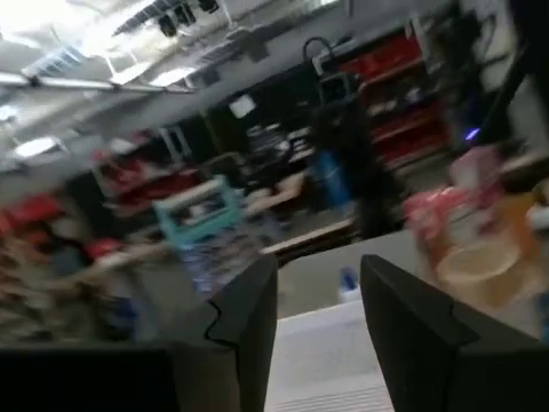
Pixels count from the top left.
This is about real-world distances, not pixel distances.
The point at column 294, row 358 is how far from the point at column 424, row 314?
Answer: ~35 centimetres
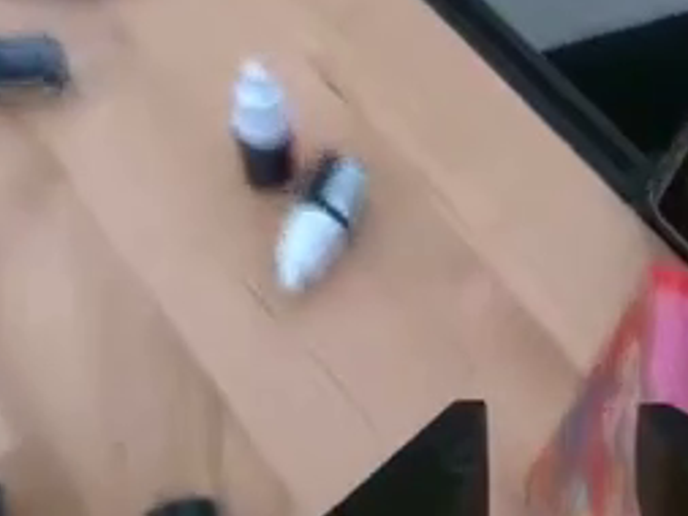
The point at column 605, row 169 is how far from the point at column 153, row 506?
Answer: ~19 centimetres
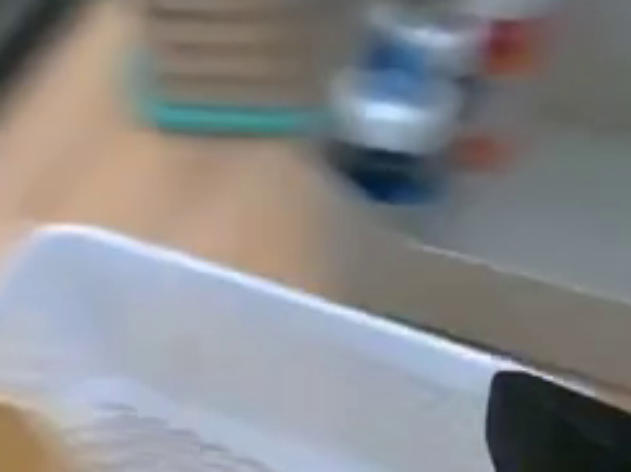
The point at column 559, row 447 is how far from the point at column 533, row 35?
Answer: ~31 centimetres
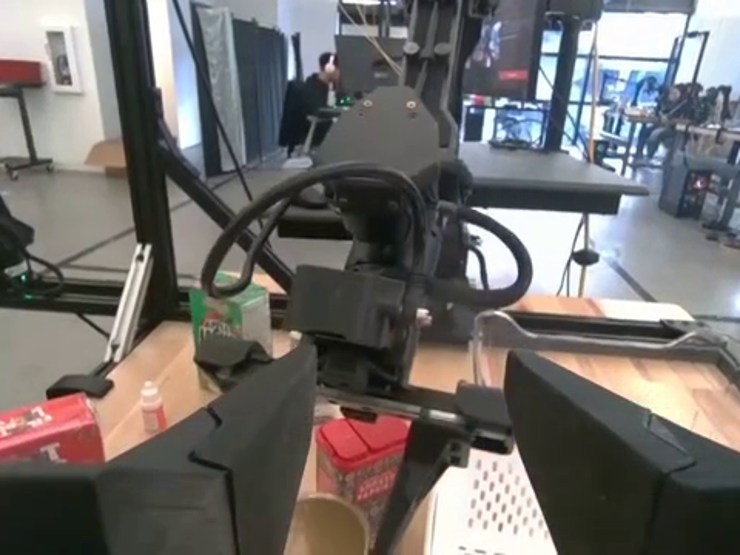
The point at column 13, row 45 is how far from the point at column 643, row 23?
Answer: ~588 centimetres
